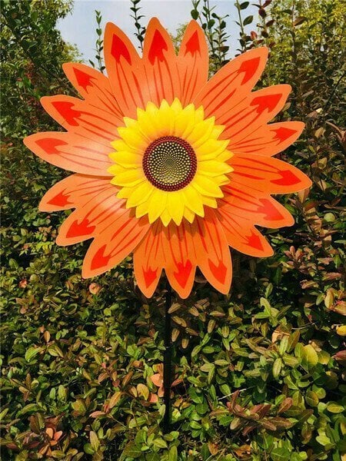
In the real world, how wide is the flower center at [169, 163], in centimeters? Just the number. -> 7
Could you tell me whether the sunflower windmill at [168, 163] would fit into a gap 25 centimetres wide? Answer yes or no. -> no
Determine whether the orange petal at [124, 71] is wider than 2 centimetres. Answer yes or no. -> yes
